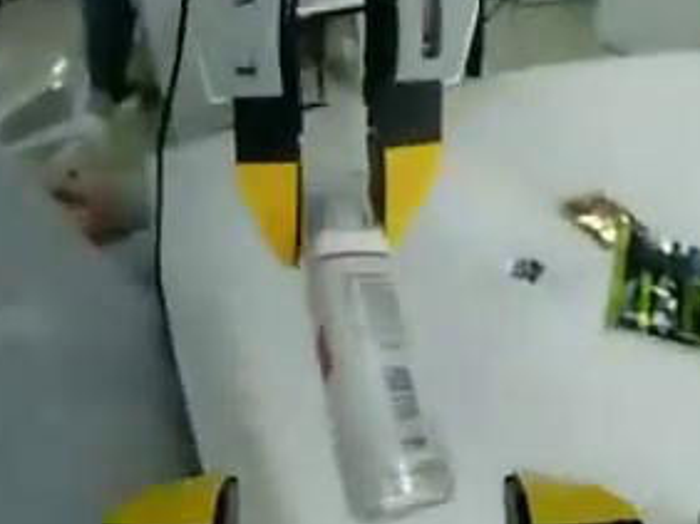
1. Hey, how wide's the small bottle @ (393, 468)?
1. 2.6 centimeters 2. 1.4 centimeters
1
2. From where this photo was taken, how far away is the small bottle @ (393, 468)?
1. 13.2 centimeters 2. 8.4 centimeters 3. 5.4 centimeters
1
